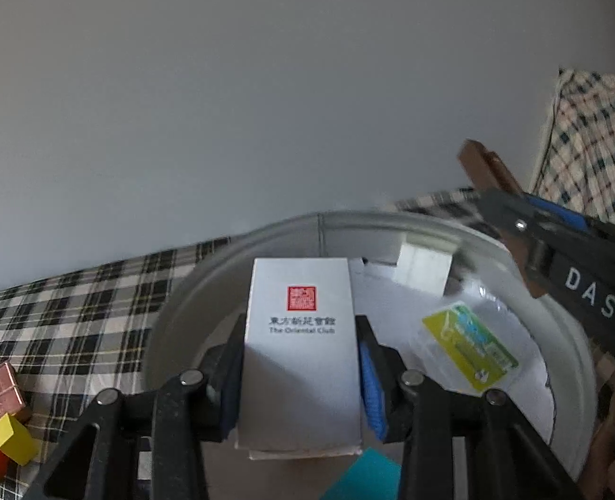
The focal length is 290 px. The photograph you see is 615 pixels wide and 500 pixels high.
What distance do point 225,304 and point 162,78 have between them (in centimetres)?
24.0

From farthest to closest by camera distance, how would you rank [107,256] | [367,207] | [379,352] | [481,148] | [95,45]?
[367,207] > [107,256] > [95,45] > [481,148] > [379,352]

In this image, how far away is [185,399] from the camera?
0.06 metres

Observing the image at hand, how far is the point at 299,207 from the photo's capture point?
369 millimetres

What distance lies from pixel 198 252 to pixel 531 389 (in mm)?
356

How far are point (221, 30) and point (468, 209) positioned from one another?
16.28 inches

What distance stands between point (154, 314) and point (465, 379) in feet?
0.85

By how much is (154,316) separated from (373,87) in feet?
1.16

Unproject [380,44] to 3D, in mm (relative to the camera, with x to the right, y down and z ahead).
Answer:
(90, -250, 280)

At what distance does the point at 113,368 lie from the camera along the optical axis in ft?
0.61

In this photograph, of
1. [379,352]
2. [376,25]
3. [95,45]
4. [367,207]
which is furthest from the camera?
[367,207]

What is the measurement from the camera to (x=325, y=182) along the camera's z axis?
362 millimetres

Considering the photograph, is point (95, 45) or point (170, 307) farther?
point (95, 45)

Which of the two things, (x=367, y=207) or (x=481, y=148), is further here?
(x=367, y=207)

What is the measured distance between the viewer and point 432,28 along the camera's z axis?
27.8cm

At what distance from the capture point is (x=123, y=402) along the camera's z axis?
0.06m

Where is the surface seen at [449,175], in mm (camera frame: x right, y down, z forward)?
(231, -120, 421)

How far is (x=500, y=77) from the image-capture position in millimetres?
344

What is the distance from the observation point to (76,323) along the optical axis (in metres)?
0.22

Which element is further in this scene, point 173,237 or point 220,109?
point 173,237

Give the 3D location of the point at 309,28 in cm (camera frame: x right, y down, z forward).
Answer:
(0.3, -24.5, 25.2)

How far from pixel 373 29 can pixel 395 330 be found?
0.33 meters

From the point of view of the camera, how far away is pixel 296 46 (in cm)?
26.1
